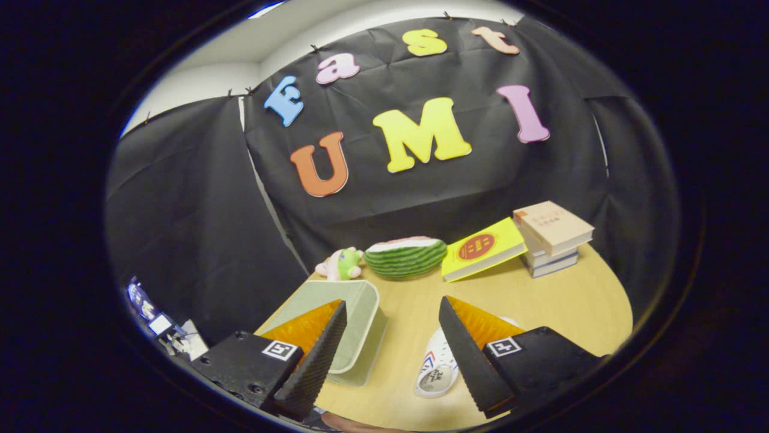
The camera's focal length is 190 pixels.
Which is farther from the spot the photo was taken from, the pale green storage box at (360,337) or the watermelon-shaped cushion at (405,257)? The watermelon-shaped cushion
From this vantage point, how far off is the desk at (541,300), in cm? 34 centimetres
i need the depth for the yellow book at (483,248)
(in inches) 22 inches
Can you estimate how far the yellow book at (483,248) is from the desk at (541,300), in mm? 272 millimetres
